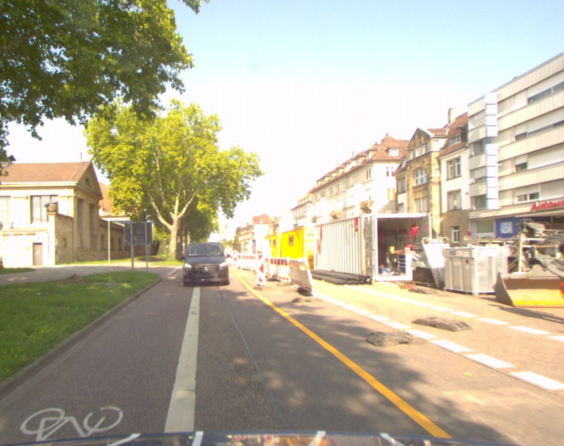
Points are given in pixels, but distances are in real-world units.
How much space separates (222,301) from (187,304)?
1094mm

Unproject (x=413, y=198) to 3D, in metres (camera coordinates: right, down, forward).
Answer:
(15.81, -2.85, 51.49)

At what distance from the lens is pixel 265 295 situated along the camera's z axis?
1254cm

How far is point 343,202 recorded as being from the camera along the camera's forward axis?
76.1 meters

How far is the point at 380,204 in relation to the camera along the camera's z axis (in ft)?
207

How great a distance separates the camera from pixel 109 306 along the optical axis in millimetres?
8589

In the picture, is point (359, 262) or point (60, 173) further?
point (60, 173)

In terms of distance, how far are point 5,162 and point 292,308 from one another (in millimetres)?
9995

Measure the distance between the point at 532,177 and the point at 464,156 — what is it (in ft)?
29.0

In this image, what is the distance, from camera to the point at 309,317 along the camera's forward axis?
846 centimetres

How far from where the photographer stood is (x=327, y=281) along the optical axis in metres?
15.2

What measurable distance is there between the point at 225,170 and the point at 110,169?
13133mm

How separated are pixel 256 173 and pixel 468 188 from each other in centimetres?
2212

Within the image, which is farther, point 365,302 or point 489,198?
point 489,198

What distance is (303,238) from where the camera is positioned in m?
22.9

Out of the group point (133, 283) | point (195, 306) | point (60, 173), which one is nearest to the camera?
point (195, 306)

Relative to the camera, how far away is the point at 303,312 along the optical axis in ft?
30.0

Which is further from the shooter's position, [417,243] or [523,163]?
[523,163]

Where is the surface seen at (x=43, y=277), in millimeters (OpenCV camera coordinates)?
(-11610, 2603, 15367)

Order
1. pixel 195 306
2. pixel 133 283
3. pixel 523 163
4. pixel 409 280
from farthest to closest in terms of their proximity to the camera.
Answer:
pixel 523 163, pixel 409 280, pixel 133 283, pixel 195 306

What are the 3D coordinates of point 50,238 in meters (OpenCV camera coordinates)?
(-19.78, 1.23, 27.28)

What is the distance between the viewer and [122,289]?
12.3 metres

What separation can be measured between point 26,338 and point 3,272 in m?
15.8
